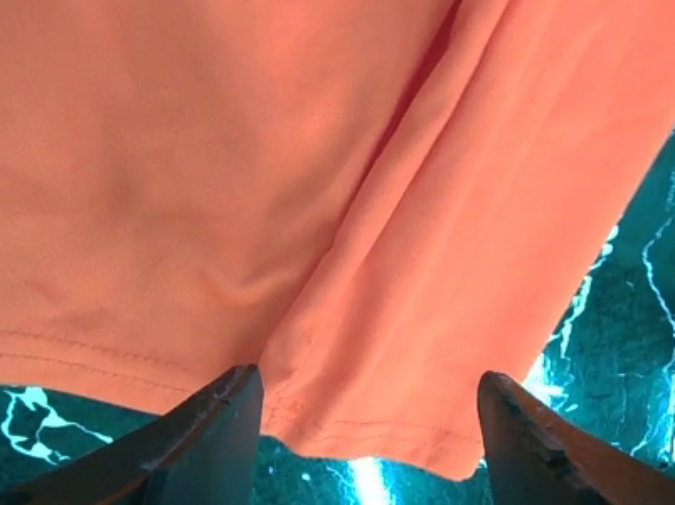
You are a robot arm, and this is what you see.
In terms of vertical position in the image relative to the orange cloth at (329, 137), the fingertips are further down.
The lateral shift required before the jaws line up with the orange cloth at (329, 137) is 1.3 centimeters to the left.
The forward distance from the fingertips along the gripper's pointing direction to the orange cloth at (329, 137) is 8.1 centimeters.
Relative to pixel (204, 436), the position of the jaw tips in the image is higher.
